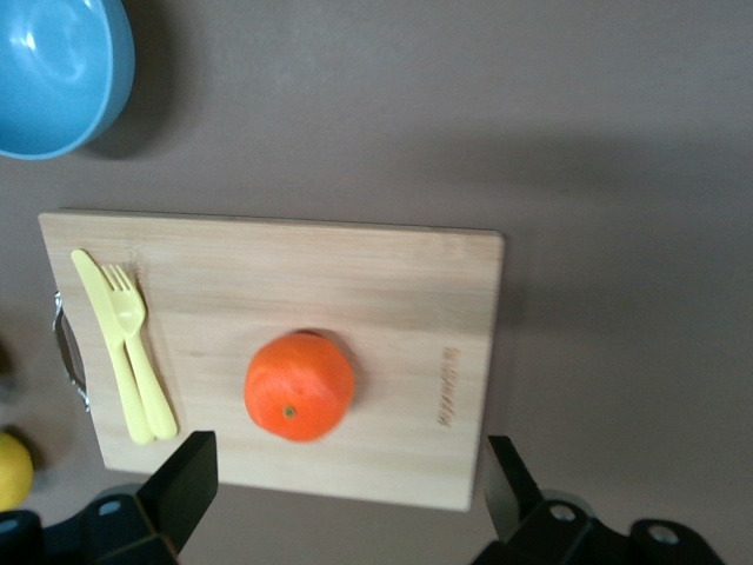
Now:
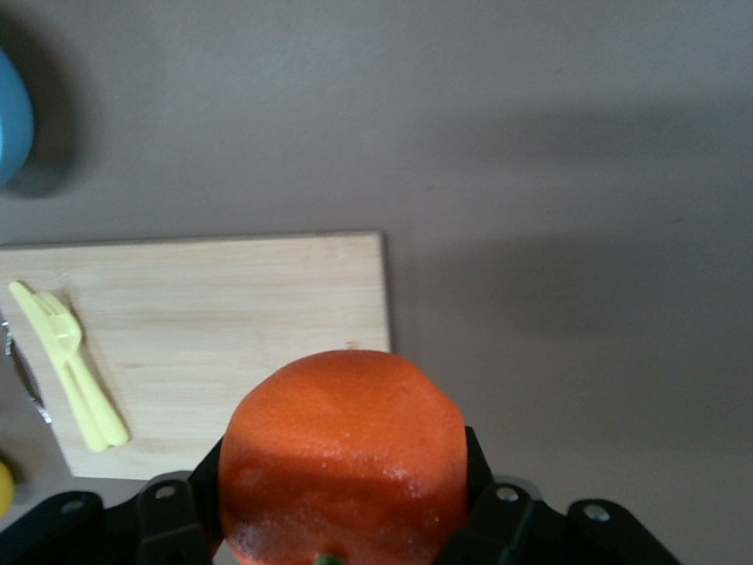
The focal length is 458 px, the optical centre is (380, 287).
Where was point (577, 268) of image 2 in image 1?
[703, 292]
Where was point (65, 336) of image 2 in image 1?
[127, 315]
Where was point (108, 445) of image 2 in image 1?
[154, 438]
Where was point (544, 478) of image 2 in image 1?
[622, 508]
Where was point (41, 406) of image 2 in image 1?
[82, 389]
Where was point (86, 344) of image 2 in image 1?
[147, 326]
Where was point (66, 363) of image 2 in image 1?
[122, 344]
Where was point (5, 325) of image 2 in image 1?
[56, 297]
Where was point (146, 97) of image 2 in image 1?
[264, 58]
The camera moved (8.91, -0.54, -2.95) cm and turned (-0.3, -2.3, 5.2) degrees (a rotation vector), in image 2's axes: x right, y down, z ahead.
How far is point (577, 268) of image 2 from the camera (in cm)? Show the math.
Same point in image 1: (703, 292)
Lens distortion: small
Corrected for the turn = (703, 292) rotated by (0.3, 2.3, -5.2) degrees = (730, 259)
Shift in x = 730 - 577 = 153 px
Pixels from centre = 730 - 380 = 350 px
Depth = (focal length × move right - pixels from centre × move ahead) / shift = (458 × 8.91 - 350 × (-2.95)) / 153 = (4080.78 - (-1032.5)) / 153 = 5113.28 / 153 = 33.4 cm
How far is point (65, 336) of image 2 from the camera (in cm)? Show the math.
Same point in image 1: (127, 315)
Lens distortion: small
Corrected for the turn = (127, 315) rotated by (0.3, 2.3, -5.2) degrees = (154, 334)
Shift in x = 154 - 65 = 89 px
Pixels from centre = 154 - 380 = -226 px
Depth = (focal length × move right - pixels from centre × move ahead) / shift = (458 × 8.91 - (-226) × (-2.95)) / 89 = (4080.78 - 666.7) / 89 = 3414.08 / 89 = 38.4 cm
